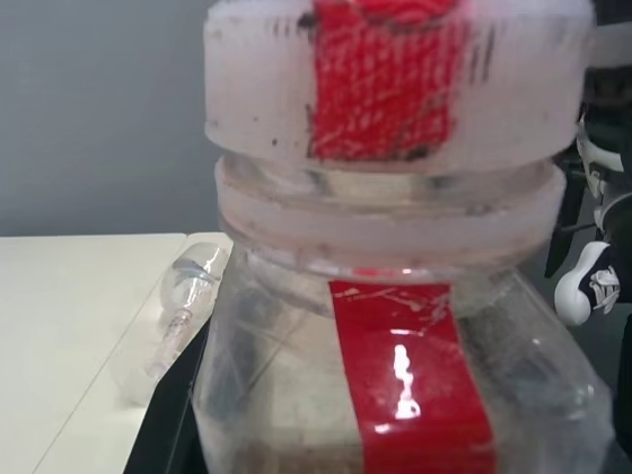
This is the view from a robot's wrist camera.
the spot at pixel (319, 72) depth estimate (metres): 0.069
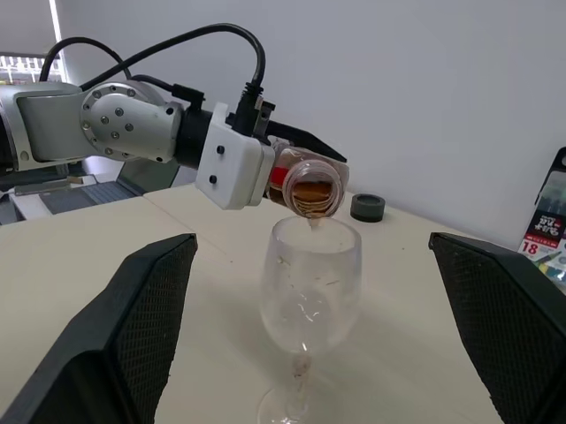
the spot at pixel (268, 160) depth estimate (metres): 0.225
